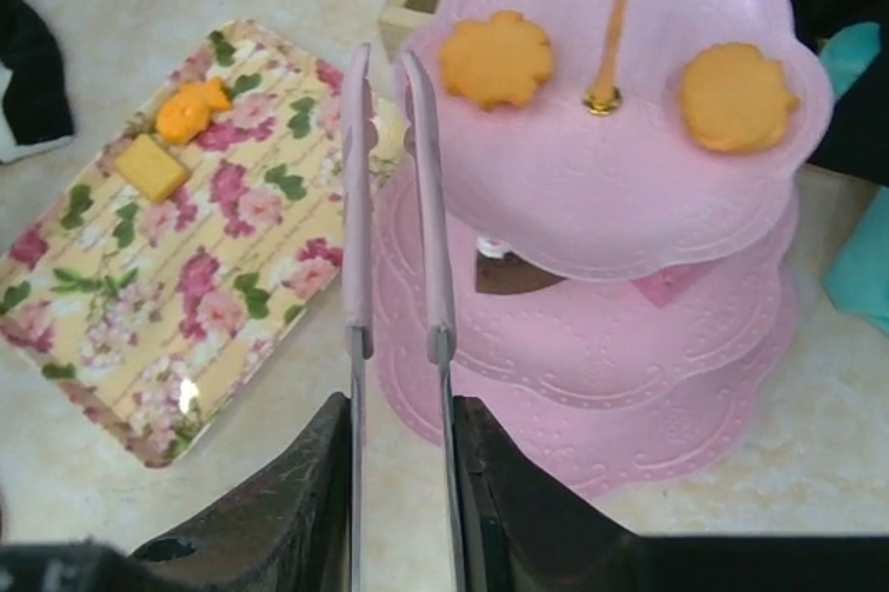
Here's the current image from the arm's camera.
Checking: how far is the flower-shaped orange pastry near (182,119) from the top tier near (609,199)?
~37.9 centimetres

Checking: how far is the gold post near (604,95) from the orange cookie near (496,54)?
~4.4 centimetres

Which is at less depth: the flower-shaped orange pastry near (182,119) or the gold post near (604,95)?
the gold post

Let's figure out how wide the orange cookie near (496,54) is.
~4.2 centimetres

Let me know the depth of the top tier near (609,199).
~26.2 centimetres

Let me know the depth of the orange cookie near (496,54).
~27.3 centimetres

